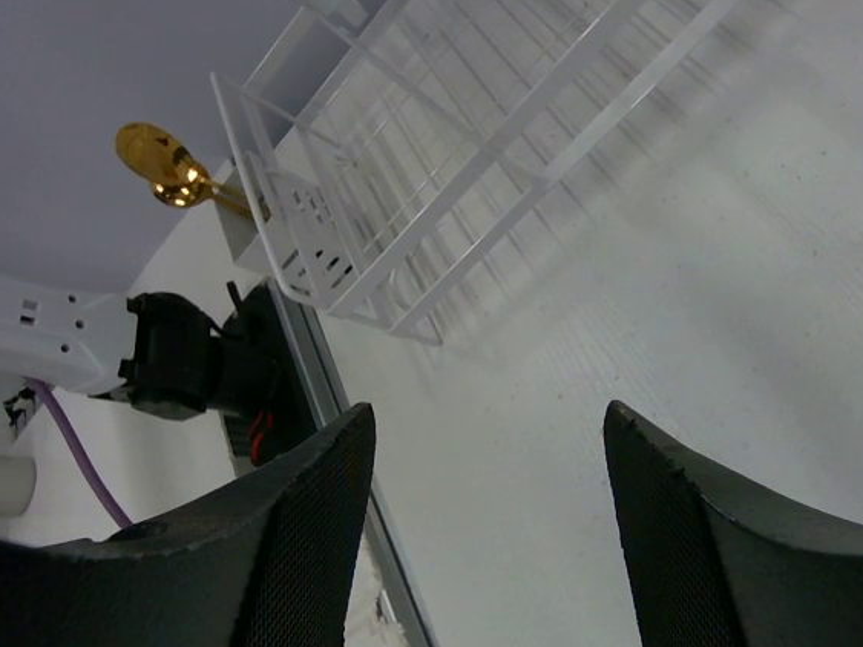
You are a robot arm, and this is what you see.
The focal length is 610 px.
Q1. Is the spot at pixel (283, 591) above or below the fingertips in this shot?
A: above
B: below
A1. B

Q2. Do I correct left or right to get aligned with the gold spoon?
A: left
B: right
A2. A

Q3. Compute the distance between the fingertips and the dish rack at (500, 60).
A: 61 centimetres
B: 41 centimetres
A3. B

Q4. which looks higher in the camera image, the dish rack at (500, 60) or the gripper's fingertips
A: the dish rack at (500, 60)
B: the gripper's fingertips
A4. A

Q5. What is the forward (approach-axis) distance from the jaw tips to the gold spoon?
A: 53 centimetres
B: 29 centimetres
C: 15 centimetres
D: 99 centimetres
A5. B

